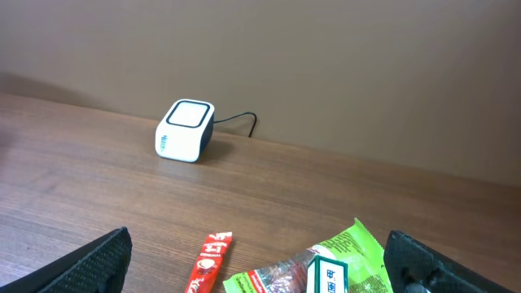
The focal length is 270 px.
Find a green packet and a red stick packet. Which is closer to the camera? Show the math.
Green packet: pixel (353, 247), depth ≈ 28.9 cm
Red stick packet: pixel (217, 241), depth ≈ 32.9 cm
Comparison: 28.9 < 32.9
Closer: green packet
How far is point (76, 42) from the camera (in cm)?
64.1
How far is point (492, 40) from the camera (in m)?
0.471
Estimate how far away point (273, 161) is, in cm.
54.7
